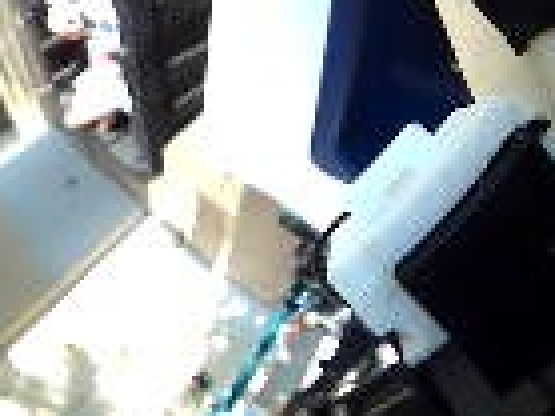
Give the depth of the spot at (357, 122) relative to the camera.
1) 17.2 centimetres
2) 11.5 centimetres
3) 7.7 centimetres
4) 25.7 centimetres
1)
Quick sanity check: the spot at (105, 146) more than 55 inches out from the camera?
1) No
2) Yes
1)
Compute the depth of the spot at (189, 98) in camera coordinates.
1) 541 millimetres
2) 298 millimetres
1)
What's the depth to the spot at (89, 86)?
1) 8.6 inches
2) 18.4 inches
2)
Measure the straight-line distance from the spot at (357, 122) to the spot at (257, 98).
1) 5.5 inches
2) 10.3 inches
1)
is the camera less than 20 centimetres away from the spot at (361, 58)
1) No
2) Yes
2)
